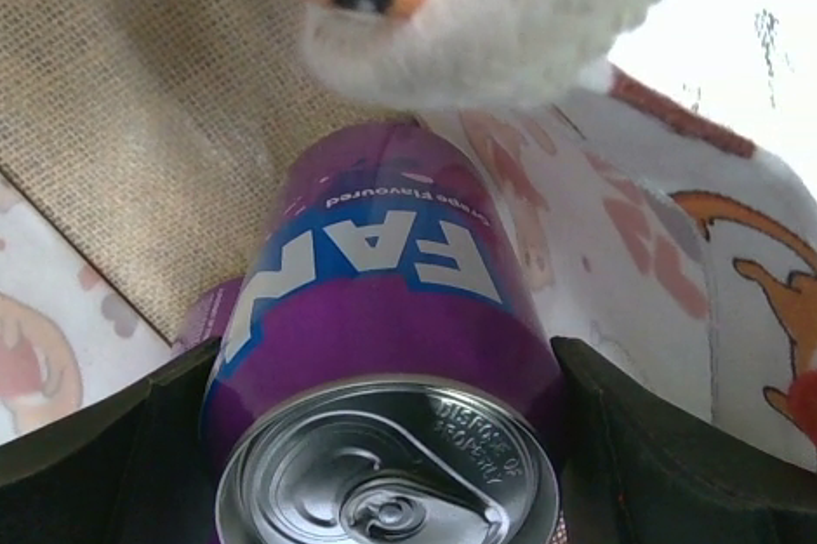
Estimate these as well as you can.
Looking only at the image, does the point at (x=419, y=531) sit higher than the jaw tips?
No.

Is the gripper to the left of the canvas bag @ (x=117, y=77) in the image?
no

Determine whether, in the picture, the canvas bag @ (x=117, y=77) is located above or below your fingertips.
The canvas bag @ (x=117, y=77) appears above the fingertips in the picture.

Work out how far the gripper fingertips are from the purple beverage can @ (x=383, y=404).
Close to 4.8 centimeters.

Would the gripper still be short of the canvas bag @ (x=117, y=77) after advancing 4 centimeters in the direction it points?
yes

